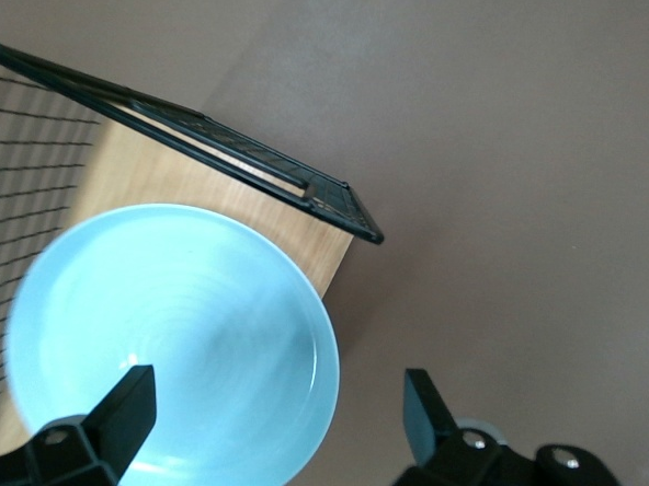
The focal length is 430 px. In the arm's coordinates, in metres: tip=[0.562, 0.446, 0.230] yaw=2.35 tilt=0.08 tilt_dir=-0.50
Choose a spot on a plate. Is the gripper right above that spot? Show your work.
Plate: at (173, 288)
Spot straight below the gripper: (300, 314)
Offset right in the picture ≈ -0.074 m
Offset up in the picture ≈ 0.013 m
Picture right, in the arm's axes = (cos(yaw), sin(yaw)) = (cos(2.35), sin(2.35)) = (-0.703, 0.711)
Picture up, in the arm's axes = (-sin(yaw), cos(yaw)) = (-0.711, -0.703)
Move = offset right × picture right + offset up × picture up = -0.074 × (-0.703, 0.711) + 0.013 × (-0.711, -0.703) = (0.043, -0.062) m
Target = tip + move = (0.562, 0.446) + (0.043, -0.062) = (0.605, 0.384) m
Distance to move = √(0.043² + (-0.062)²) = 0.075 m
Lined up (within 0.02 m)? 0.075 ≥ 0.02, so no
